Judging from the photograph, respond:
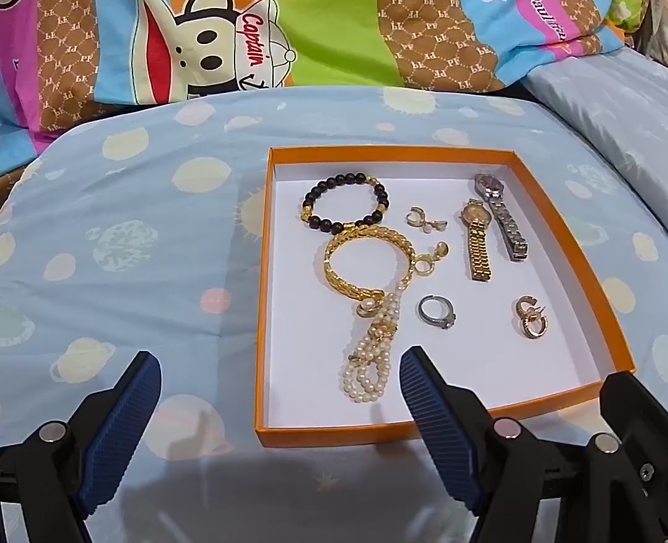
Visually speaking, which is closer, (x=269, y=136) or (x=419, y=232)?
(x=419, y=232)

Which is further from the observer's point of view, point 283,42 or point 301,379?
point 283,42

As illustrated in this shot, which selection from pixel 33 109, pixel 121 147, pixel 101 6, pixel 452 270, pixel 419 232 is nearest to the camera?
pixel 452 270

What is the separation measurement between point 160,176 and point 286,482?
26.0cm

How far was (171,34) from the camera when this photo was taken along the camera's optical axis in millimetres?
368

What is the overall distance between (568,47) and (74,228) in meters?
0.748

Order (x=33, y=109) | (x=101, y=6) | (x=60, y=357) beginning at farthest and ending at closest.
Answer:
(x=33, y=109) → (x=101, y=6) → (x=60, y=357)

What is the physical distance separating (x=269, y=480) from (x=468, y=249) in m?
0.193

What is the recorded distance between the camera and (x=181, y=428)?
17.0cm

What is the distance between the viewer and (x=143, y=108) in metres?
0.419

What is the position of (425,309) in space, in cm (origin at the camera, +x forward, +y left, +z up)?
(22.3, -5.5, -2.3)

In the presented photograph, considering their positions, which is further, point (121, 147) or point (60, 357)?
point (121, 147)

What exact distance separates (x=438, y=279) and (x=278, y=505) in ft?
0.527

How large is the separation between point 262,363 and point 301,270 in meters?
0.073

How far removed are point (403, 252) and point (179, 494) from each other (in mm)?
195

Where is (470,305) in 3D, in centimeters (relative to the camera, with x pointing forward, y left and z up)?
(22.6, -8.5, -2.1)

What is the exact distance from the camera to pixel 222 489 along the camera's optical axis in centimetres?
15.3

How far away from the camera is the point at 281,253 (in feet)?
0.805

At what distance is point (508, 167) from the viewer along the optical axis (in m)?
0.300

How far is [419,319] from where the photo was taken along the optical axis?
218mm

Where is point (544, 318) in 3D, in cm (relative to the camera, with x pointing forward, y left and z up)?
(21.4, -13.4, -3.1)

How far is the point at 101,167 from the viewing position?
0.299 metres

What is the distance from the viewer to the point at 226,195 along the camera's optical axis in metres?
0.282
